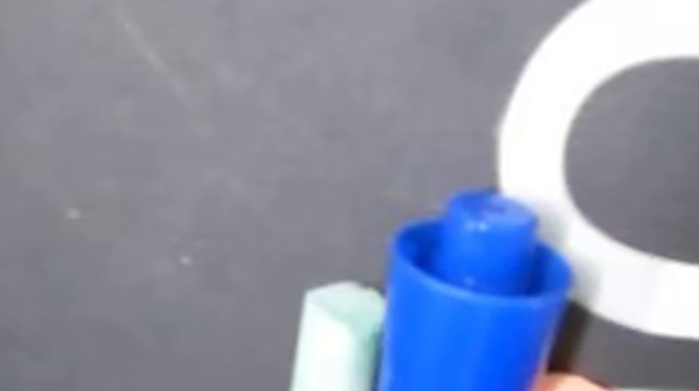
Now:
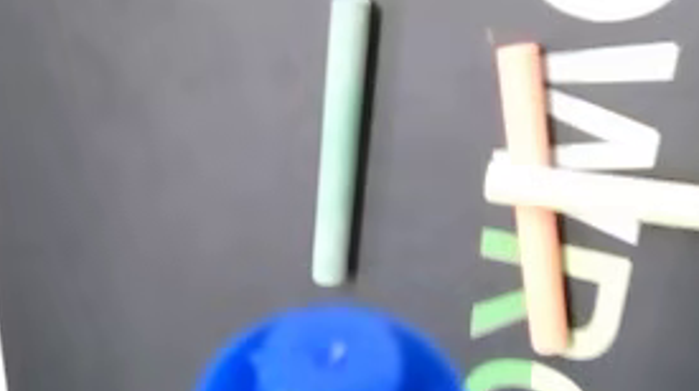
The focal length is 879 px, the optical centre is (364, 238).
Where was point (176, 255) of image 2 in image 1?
out of view
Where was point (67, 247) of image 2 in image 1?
out of view
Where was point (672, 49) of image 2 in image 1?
out of view
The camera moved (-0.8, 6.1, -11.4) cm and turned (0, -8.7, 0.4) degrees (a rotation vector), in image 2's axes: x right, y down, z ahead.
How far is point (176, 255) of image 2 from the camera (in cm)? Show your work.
Same point in image 1: out of view, so can't triangulate
Estimated depth ≈ 27.8 cm
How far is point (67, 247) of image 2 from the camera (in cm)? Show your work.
Same point in image 1: out of view, so can't triangulate
Estimated depth ≈ 29.4 cm
